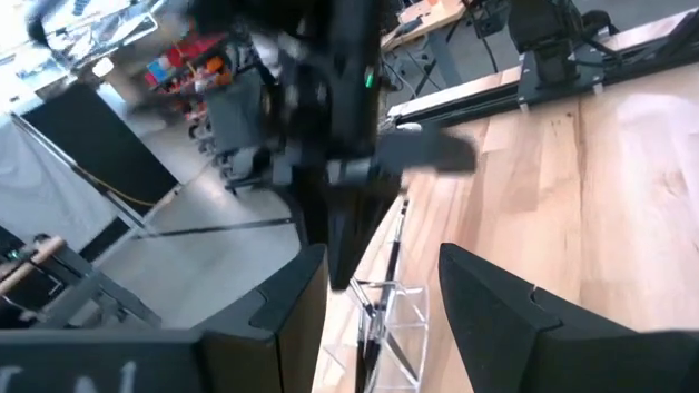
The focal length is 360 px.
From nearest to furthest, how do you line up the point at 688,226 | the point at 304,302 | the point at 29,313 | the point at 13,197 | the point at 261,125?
the point at 304,302, the point at 261,125, the point at 688,226, the point at 29,313, the point at 13,197

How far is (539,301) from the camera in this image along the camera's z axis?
0.067 m

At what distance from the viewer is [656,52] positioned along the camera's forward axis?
0.517 m

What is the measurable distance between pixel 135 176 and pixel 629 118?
5.135m

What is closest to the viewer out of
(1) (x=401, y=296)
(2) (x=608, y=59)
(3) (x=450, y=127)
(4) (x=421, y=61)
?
(1) (x=401, y=296)

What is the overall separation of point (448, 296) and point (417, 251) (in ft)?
1.318

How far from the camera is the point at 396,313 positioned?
0.422 metres

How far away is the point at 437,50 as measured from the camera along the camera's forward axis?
2.468 m

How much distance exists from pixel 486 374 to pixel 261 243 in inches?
116.47

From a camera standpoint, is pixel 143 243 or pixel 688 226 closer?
pixel 688 226

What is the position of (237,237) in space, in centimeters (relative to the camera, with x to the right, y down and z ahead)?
(-100.9, 37.1, 325.2)

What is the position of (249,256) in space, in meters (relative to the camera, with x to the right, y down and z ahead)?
(-0.788, 0.475, 2.848)

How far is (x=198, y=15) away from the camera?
7.07 inches

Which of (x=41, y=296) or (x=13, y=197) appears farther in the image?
(x=13, y=197)

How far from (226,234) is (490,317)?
3586 mm

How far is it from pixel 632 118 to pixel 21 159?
5375 millimetres

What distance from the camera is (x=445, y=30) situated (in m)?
2.401

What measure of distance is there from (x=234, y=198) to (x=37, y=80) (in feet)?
8.247

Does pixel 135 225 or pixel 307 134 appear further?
pixel 135 225

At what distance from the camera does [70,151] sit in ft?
13.759

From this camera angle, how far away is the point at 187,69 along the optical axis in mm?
3016

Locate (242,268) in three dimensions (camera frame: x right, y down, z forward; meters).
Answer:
(-0.820, 0.552, 2.748)

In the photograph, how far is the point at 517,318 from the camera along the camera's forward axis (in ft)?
0.208
